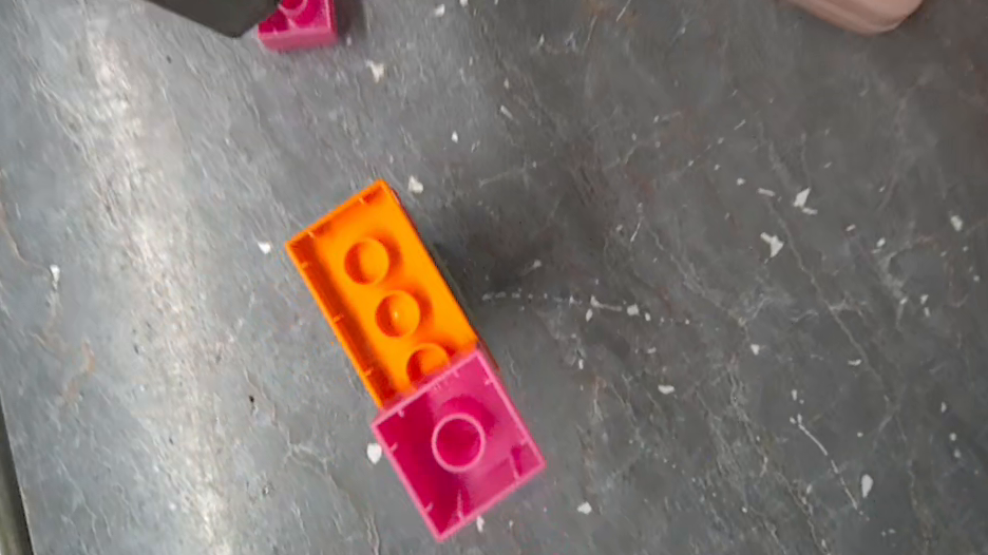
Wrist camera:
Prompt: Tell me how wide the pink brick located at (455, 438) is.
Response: 3.2 cm

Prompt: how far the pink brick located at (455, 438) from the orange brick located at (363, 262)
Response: 5.1 cm

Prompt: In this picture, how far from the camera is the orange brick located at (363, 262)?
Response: 19.5 cm

